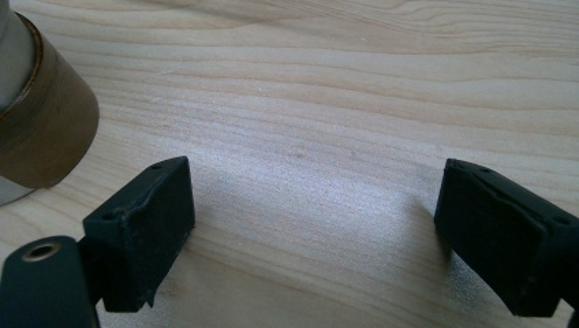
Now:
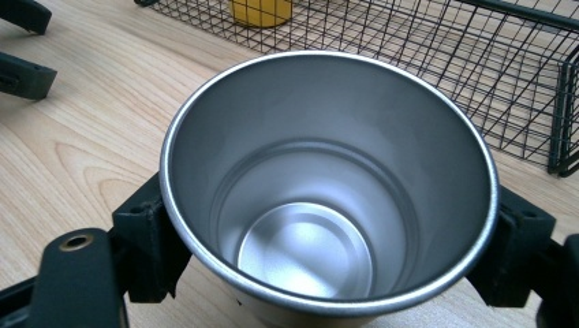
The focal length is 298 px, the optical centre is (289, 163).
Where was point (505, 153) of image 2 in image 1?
out of view
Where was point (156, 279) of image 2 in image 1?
on the gripper
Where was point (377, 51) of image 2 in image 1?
out of view
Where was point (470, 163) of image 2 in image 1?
out of view
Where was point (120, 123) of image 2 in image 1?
out of view
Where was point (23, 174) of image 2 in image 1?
out of view
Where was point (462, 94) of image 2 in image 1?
out of view
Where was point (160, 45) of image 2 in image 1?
out of view
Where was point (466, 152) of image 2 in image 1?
out of view
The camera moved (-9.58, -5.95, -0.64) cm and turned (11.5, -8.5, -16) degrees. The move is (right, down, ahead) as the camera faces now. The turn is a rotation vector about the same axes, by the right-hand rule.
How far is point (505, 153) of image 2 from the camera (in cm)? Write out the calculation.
Match in image 1: out of view, so can't triangulate
Depth by eye ≈ 18.4 cm
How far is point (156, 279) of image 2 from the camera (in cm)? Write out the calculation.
Match in image 1: it moves with the camera, so can't triangulate
Depth by eye ≈ 6.8 cm
